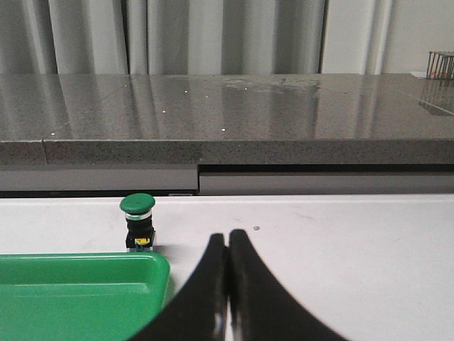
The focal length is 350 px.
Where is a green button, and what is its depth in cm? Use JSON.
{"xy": [139, 202], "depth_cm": 39.6}
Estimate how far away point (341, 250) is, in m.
0.443
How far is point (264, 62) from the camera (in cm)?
107.9
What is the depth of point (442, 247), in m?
0.449
